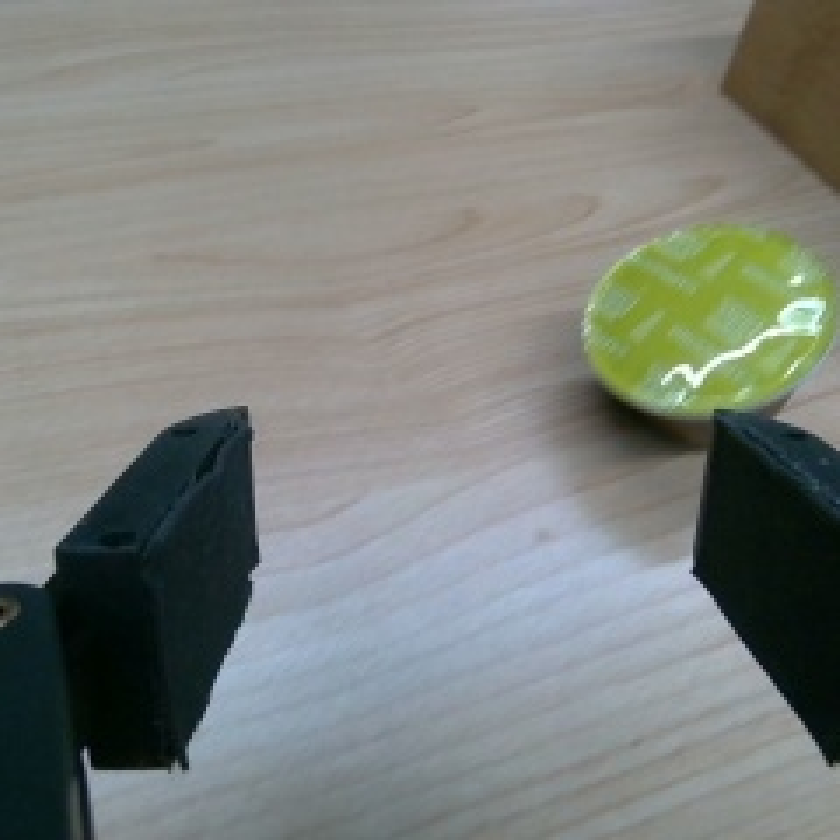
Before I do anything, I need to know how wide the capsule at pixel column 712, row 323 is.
about 5.0 centimetres
